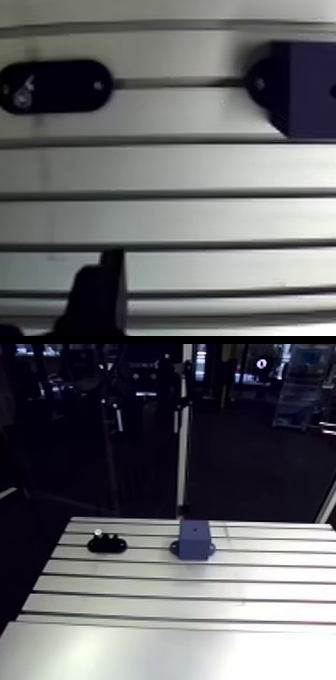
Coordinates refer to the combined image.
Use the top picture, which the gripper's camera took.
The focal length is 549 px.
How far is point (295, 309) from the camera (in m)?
0.53
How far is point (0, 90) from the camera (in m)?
0.45
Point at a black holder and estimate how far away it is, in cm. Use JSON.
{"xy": [70, 84], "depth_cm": 45.3}
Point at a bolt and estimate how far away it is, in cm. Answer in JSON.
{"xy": [22, 96], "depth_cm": 42.0}
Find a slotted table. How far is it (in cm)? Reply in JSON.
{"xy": [275, 215], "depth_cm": 50.0}
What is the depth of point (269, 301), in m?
0.53
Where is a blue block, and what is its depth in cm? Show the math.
Pixel: (331, 109)
Edge pixels: (311, 42), (311, 140)
Apparent size = 140 - 42 = 98 px
Physical size: about 7.5 cm
Distance from the camera = focal length * physical size / apparent size = 549 * 7.5 / 98 = 42.0 cm
